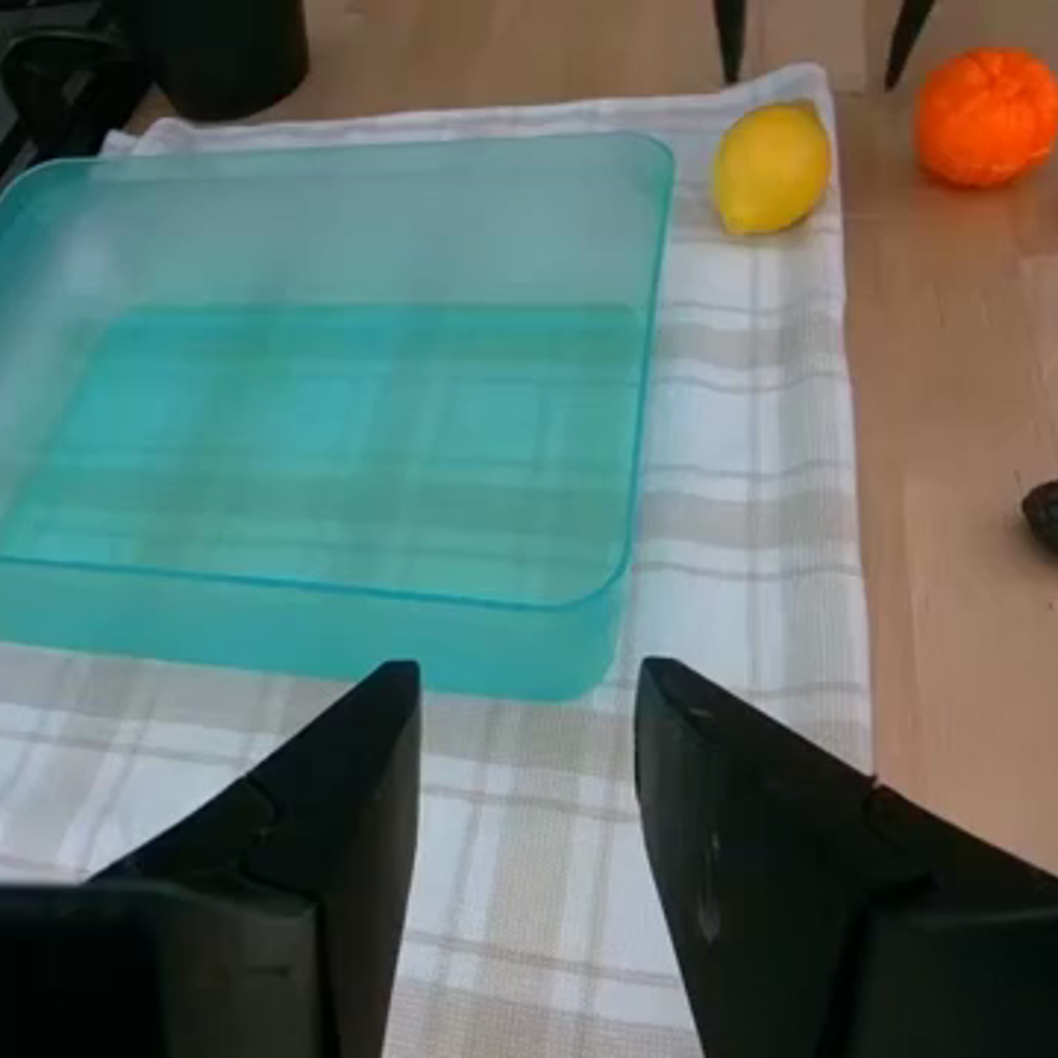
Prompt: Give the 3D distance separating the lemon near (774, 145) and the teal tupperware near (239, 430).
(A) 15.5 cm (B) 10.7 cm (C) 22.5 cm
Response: C

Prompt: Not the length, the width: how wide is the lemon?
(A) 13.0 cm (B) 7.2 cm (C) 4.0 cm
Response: C

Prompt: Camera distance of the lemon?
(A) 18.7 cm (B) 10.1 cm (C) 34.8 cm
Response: C

